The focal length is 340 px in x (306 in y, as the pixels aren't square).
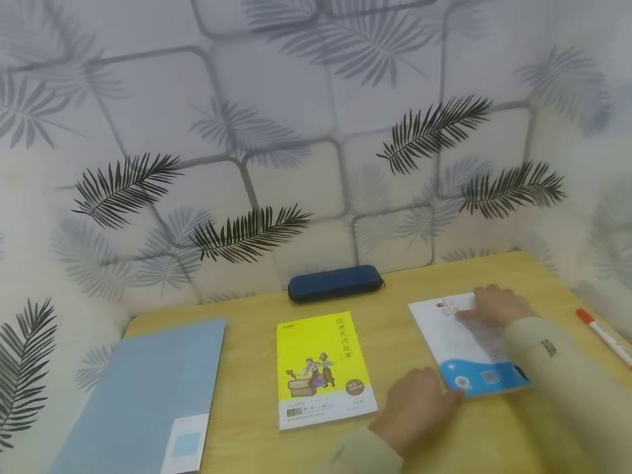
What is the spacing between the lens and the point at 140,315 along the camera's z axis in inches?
32.51

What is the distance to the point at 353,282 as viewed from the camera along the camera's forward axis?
0.80 metres

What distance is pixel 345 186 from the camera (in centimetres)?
71.7

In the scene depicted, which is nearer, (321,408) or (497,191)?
(321,408)

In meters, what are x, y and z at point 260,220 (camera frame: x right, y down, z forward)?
(-0.121, -0.039, 0.743)

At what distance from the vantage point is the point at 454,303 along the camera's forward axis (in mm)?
704

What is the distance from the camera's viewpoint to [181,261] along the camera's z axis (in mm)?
775

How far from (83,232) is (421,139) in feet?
2.34

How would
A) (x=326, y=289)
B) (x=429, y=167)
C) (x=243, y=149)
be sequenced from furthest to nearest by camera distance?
(x=326, y=289), (x=429, y=167), (x=243, y=149)

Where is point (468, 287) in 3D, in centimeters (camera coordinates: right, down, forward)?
(34.5, 12.6, 76.2)

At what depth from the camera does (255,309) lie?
2.626 ft

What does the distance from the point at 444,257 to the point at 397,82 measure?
0.47 m

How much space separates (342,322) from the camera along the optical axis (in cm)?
72.6

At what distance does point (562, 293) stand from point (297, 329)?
57.4 centimetres

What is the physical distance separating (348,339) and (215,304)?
358mm

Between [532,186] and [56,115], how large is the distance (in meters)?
0.92

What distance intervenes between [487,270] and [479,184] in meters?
0.23

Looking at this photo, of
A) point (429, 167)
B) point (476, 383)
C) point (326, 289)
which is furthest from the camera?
point (326, 289)

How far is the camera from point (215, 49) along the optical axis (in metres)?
0.54

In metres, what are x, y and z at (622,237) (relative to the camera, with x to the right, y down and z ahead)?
(0.515, 0.001, 0.560)

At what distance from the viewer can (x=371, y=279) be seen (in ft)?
2.60

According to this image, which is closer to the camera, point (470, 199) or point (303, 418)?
point (303, 418)

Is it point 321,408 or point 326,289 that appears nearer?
point 321,408
